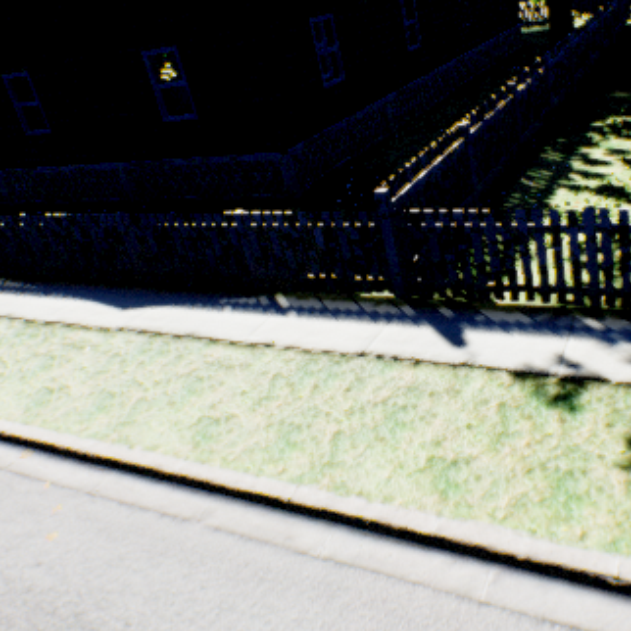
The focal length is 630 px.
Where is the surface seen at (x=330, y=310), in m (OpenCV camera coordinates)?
(0.24, -0.11, 8.56)

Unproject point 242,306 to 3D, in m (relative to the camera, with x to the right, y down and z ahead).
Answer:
(-1.00, -0.18, 9.34)

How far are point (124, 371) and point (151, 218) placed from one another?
2895mm

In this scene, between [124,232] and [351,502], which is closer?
[351,502]

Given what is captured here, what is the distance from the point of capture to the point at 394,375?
22.6 feet

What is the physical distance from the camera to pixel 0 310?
11.5m

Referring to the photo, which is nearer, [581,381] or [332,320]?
[581,381]

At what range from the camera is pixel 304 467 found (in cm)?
601

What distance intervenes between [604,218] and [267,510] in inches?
178

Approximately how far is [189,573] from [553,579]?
2833 mm

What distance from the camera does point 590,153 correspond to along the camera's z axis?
11984 millimetres

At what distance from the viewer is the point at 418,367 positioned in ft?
22.6

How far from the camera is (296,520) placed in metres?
5.66

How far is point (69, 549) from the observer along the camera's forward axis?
6.12 m

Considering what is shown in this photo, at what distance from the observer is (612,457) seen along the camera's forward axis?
16.7ft

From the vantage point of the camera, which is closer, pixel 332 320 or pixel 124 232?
pixel 332 320

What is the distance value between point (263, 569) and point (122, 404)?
321 cm

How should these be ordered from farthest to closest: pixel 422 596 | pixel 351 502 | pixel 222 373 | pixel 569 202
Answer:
1. pixel 569 202
2. pixel 222 373
3. pixel 351 502
4. pixel 422 596

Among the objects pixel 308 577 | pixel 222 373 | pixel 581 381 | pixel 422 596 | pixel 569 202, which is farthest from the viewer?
pixel 569 202

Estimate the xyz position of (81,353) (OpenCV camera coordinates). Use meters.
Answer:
(-3.11, 0.44, 9.24)

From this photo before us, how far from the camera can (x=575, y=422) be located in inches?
218

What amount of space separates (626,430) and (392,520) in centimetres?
214

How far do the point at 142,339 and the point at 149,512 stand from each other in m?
3.36
